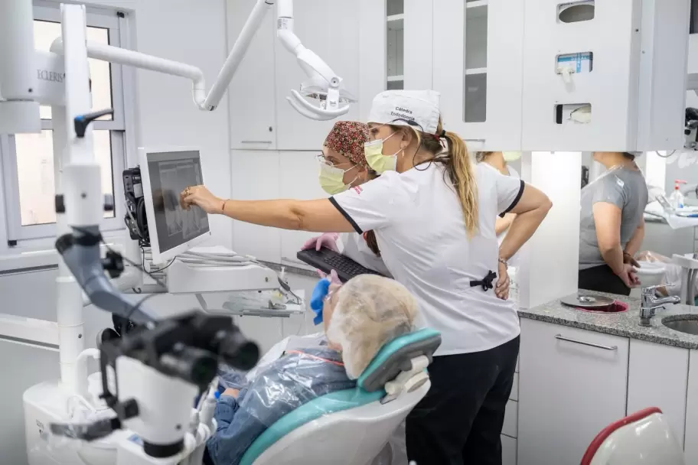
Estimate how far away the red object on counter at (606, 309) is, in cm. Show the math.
Endpoints: (578, 308), (625, 302)
Actual span ≈ 19.2 cm
Span in pixels = √((625 − 578)² + (308 − 302)²) = 47 px
Focal length ≈ 680 px
Distance = focal length × actual span ÷ span in pixels = 680 × 19.2 ÷ 47 = 277.8 cm
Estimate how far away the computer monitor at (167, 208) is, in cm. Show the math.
Endpoints: (150, 148), (165, 263)
Actual span ≈ 33.9 cm
Span in pixels = √((165 − 150)² + (263 − 148)²) = 116 px
Distance = focal length × actual span ÷ span in pixels = 680 × 33.9 ÷ 116 = 198.7 cm
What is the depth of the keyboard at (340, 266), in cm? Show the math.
Endpoints: (296, 254), (383, 275)
Actual span ≈ 28.8 cm
Span in pixels = √((383 − 296)² + (275 − 254)²) = 89 px
Distance = focal length × actual span ÷ span in pixels = 680 × 28.8 ÷ 89 = 220.0 cm
